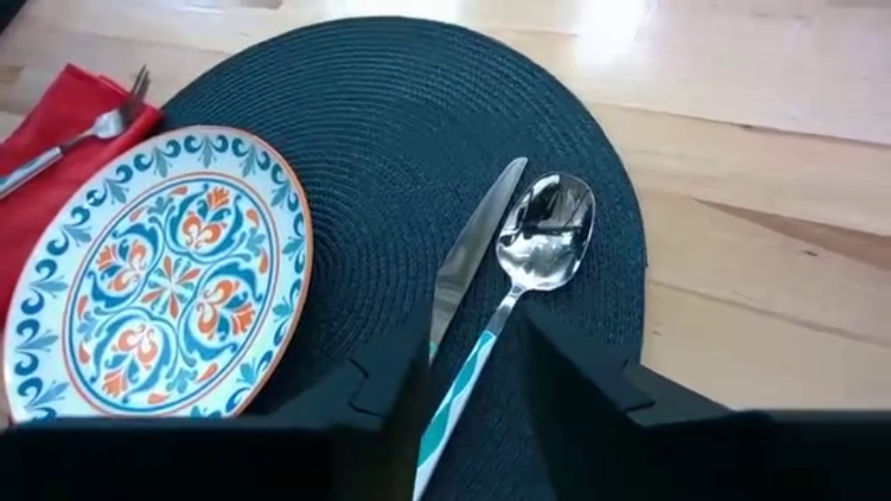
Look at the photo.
- Does the straight-line distance between the gripper's fingertips and the knife at x=460, y=265 exceed 6.9cm?
= Yes.
- Is the knife at x=460, y=265 located up or down from the fork at x=113, y=123, as seen in the picture?
= down
- As pictured, is the fork at x=113, y=123 to the right or the left of the gripper fingers?
= left
- Horizontal position check: is the fork at x=113, y=123 right or left of the spoon at x=549, y=223 in the image?
= left
- On screen, is the fork at x=113, y=123 positioned down or up compared with the spoon at x=549, y=223?
= up
